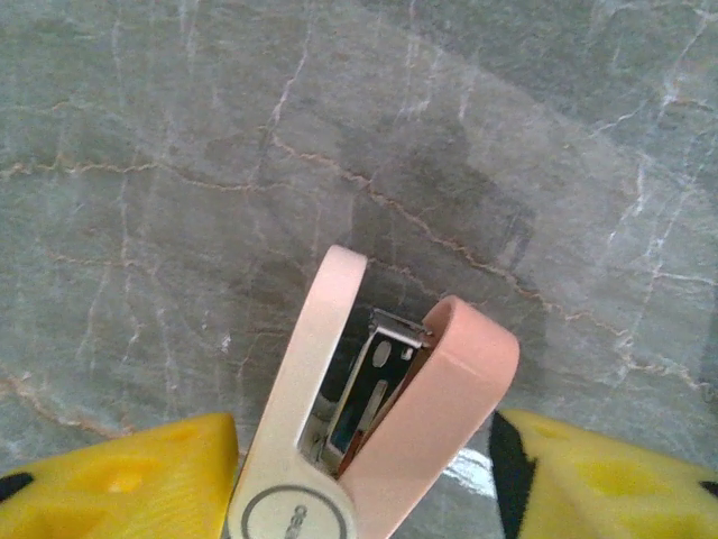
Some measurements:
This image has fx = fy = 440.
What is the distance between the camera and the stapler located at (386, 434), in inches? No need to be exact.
3in
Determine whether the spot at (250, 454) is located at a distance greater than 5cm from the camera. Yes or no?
Yes
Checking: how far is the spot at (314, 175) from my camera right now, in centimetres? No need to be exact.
10cm
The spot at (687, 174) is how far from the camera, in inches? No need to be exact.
4in
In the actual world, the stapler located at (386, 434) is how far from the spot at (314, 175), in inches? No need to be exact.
2in
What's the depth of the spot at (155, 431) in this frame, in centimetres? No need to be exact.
8cm
